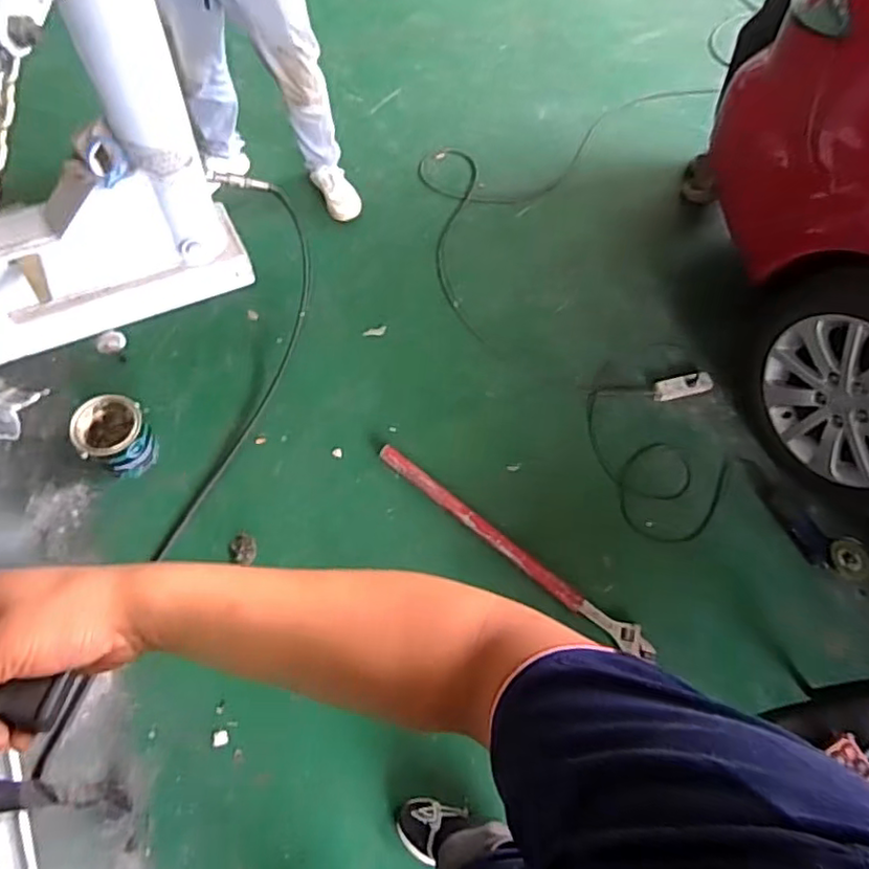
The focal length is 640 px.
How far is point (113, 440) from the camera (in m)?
1.55
